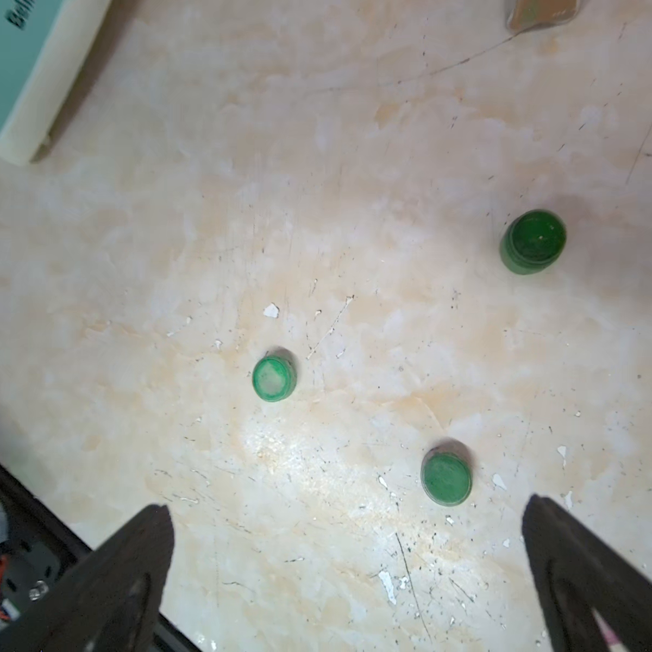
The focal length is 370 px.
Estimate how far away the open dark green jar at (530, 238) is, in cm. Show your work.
Physical size ≈ 3.1 cm
Edges: (516, 219), (549, 265)
Size in the image = √((549 − 516)² + (265 − 219)²) = 57 px
Depth = focal length × physical size ÷ size in the image = 370 × 3.1 ÷ 57 = 20.1 cm
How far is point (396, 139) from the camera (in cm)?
27.2
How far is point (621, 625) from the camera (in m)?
0.07
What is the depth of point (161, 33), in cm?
34.5
